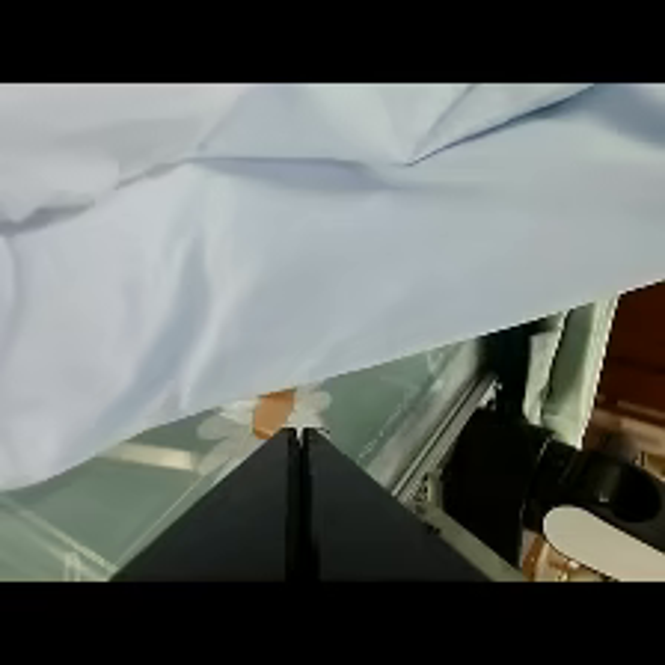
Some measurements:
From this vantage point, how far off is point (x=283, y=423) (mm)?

397 mm

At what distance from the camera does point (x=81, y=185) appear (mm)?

239 mm

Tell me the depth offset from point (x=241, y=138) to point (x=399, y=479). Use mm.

281 mm

